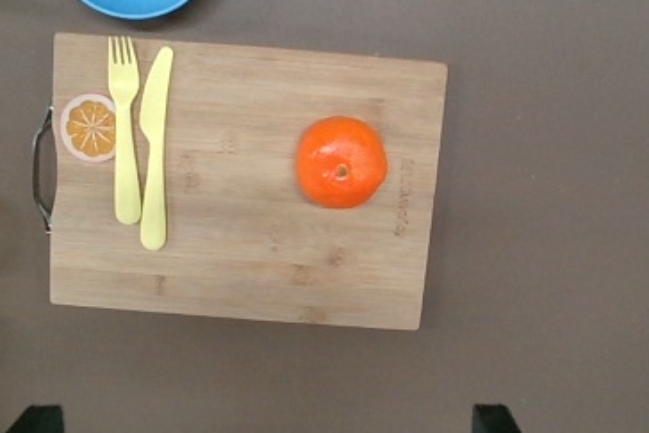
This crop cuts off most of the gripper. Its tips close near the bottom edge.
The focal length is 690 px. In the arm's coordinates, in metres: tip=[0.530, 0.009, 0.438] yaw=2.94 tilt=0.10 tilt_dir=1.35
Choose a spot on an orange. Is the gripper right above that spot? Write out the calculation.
Orange: pixel (341, 159)
Spot straight below the gripper: (302, 142)
Offset right in the image ≈ 0.031 m
Offset up in the image ≈ -0.011 m
Image right, in the arm's axes = (cos(yaw), sin(yaw)) = (cos(2.94), sin(2.94)) = (-0.980, 0.200)
Image up, in the arm's axes = (-sin(yaw), cos(yaw)) = (-0.200, -0.980)
Move = offset right × image right + offset up × image up = 0.031 × (-0.980, 0.200) + (-0.011) × (-0.200, -0.980) = (-0.028, 0.017) m
Goal = tip + move = (0.530, 0.009) + (-0.028, 0.017) = (0.502, 0.026) m
Length of the move = √((-0.028)² + 0.017²) = 0.033 m
Lined up (within 0.02 m)? 0.033 ≥ 0.02, so no
